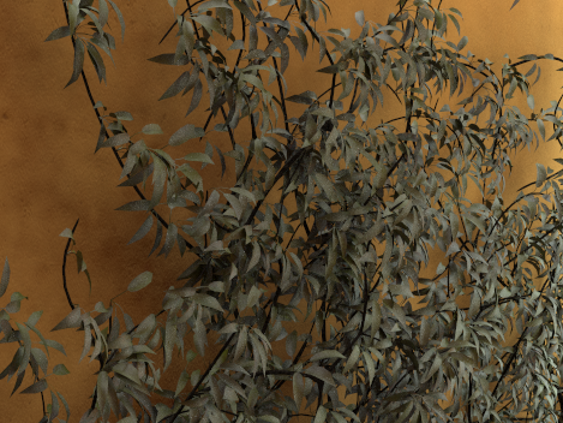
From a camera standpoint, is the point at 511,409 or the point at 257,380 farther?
the point at 511,409

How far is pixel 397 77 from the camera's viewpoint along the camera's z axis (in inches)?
105

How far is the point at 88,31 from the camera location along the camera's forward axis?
2.33 metres

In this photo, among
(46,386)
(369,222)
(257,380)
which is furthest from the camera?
(369,222)

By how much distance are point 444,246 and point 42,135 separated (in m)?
1.30

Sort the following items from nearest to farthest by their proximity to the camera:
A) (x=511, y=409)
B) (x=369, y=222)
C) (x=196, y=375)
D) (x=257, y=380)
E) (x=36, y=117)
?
(x=196, y=375), (x=36, y=117), (x=257, y=380), (x=369, y=222), (x=511, y=409)

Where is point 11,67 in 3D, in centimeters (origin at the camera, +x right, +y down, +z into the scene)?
(-54, -28, 219)

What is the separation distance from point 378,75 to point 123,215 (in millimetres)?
826

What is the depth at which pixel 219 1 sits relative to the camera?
211 cm

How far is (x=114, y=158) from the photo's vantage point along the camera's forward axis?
2.39 meters

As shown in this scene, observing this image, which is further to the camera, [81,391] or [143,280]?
[81,391]

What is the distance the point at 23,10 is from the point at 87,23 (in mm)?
157

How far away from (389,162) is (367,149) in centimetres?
6

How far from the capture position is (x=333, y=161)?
2446mm

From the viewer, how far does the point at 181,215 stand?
8.33ft

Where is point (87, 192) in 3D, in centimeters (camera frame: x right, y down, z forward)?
(-42, -4, 234)

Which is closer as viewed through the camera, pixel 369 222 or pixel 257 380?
pixel 257 380

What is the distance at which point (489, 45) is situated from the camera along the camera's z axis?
352 centimetres

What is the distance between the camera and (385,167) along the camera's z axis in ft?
8.62

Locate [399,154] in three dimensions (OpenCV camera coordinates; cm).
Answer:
(35, -17, 318)

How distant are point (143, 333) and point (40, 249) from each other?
0.47 metres

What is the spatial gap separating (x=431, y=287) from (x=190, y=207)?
3.20 ft

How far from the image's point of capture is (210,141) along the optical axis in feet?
8.54
